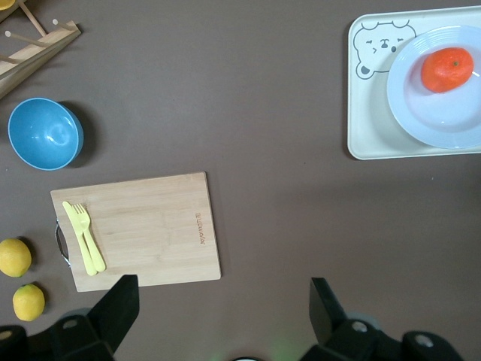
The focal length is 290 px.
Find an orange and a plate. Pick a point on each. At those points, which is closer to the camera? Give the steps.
Orange: pixel (446, 69), depth: about 50.4 cm
Plate: pixel (441, 119), depth: about 56.6 cm
Compare the depths: 50.4 < 56.6
Answer: orange
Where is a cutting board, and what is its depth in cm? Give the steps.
Pixel: (152, 225)
Opposite edges: (66, 243), (213, 225)
Apparent span = sqrt((213 - 66)^2 + (243 - 225)^2) = 148 px
Physical span: about 32.6 cm
Distance from the camera = focal length * physical span / apparent span = 290 * 32.6 / 148 = 63.9 cm
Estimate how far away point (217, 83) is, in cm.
56.4
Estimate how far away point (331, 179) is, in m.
0.597
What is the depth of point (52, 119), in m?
0.574
